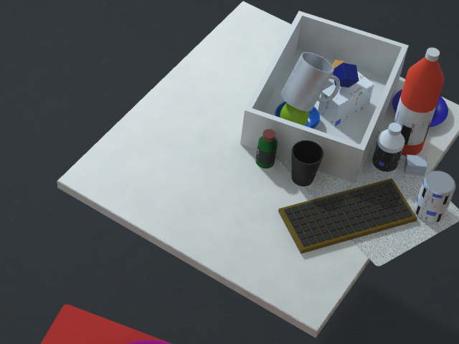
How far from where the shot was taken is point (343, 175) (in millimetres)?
2551

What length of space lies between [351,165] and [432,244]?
46.04 inches

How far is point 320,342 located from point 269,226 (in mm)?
960

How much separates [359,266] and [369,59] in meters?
0.64

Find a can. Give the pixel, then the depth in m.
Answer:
(434, 196), 2.418 m

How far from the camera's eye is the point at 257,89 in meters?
2.57

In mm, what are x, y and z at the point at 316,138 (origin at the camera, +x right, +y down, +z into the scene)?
(206, -79, 2494)

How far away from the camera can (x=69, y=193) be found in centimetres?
249.3

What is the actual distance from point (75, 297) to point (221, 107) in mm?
977

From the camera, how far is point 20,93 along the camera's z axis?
153.36 inches

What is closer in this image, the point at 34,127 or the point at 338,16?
the point at 34,127

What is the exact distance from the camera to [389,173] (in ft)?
8.43

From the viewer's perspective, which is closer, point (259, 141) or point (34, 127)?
point (259, 141)

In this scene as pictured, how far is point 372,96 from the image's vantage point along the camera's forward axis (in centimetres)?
274.9

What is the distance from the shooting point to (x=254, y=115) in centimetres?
251.7

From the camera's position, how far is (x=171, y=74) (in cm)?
275.0

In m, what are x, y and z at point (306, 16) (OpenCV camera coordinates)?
(0.201, -0.407, 2.757)

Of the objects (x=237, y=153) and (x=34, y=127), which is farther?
(x=34, y=127)

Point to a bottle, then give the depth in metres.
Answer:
[267,149], 2.511 metres
